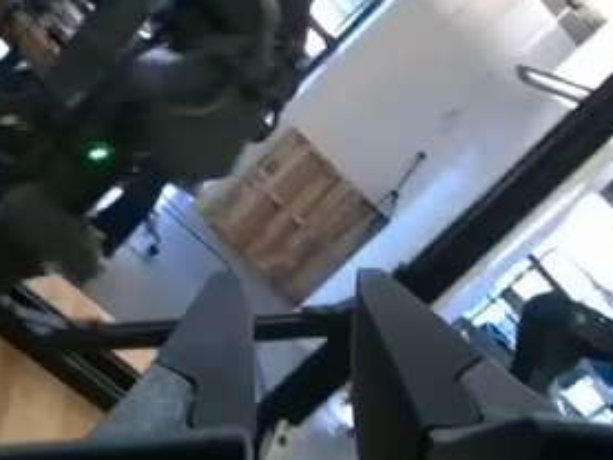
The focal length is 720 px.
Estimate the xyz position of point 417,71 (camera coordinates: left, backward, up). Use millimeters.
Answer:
(-688, -4605, 1008)

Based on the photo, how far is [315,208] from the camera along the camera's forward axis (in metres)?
4.896

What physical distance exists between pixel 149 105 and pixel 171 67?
0.075ft

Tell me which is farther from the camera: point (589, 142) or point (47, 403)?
point (589, 142)

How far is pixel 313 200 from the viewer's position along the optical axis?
4879 mm

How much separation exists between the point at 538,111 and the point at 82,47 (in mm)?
4489

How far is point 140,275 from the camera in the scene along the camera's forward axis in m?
3.485

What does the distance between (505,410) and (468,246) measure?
2.052ft

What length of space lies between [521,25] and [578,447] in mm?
4911

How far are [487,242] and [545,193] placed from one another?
2.65 inches

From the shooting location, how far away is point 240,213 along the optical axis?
191.40 inches

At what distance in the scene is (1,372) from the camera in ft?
1.914

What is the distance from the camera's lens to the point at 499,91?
4.671m

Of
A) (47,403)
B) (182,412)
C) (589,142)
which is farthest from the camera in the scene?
(589,142)

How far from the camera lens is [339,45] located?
4.539 metres

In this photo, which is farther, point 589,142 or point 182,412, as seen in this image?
point 589,142

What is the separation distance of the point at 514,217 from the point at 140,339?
36.0 cm

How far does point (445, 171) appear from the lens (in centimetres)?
476.6

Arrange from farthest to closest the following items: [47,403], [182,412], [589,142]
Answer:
1. [589,142]
2. [47,403]
3. [182,412]

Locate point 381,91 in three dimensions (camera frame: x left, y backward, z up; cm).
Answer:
(-46.7, -462.4, 88.8)

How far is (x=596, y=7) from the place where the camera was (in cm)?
442.6

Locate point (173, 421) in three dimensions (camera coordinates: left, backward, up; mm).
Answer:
(12, -63, -17)
